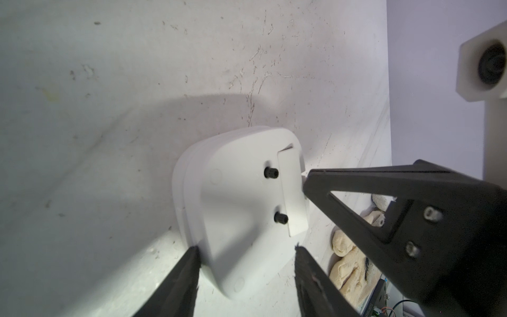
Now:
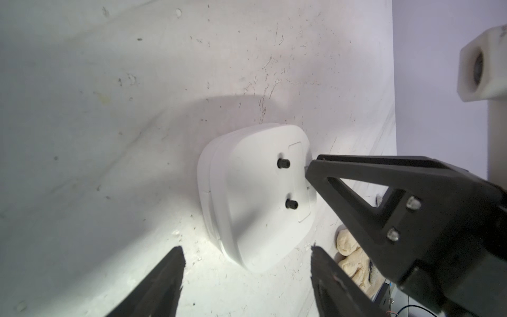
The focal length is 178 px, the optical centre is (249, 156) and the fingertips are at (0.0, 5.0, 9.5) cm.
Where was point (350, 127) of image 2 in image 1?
[344, 122]
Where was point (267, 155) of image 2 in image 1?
[252, 164]
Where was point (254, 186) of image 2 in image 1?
[236, 200]
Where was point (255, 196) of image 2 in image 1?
[237, 211]
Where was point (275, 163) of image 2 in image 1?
[261, 173]
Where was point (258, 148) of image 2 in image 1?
[241, 157]
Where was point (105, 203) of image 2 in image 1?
[57, 222]
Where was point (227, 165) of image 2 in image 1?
[203, 179]
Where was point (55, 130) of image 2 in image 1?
out of view
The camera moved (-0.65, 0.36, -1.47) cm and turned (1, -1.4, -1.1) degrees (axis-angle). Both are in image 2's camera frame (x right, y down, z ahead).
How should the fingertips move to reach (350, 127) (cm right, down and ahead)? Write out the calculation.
Same point in image 1: (344, 122)
Lens distortion: small
With the camera's turn undone = (344, 122) rotated by (-1, 1.4, 1.1) degrees = (350, 127)
Shift in x = 350 - 350 = 0 px, too small to triangulate
Depth ≈ 28.7 cm
Right of the camera ≈ 16.2 cm
Down from the camera ≈ -4.4 cm
Offset = (right, down, depth) - fingertips = (16.2, -4.4, 28.7) - (0.0, 5.0, 9.5) = (16.2, -9.4, 19.2) cm
Between the fingers? no
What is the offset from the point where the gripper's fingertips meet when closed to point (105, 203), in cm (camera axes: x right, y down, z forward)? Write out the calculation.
Same point in image 1: (57, 222)
Lens distortion: small
With the camera's turn undone = (57, 222) rotated by (-1, 1.4, 1.1) degrees = (64, 220)
Shift in x = 64 - 105 = -41 px
Pixels from centre = 64 - 249 = -185 px
Depth = (focal length × move right - pixels from centre × move ahead) / shift = (178 × (-0.65) - (-185) × (-1.47)) / (-41) = (-115.7 - 271.95) / (-41) = -387.65 / (-41) = 9.5 cm
Right of the camera = (x - centre x) × depth / focal length = (105 - 249) × 9.5 / 178 = -7.7 cm
Down from the camera = (y - centre y) × depth / focal length = (203 - 156) × 9.5 / 178 = 2.5 cm
Offset = (right, down, depth) - fingertips = (-7.7, 2.5, 9.5) - (0.0, 5.0, 9.5) = (-7.7, -2.5, 0.0) cm
Between the fingers? no
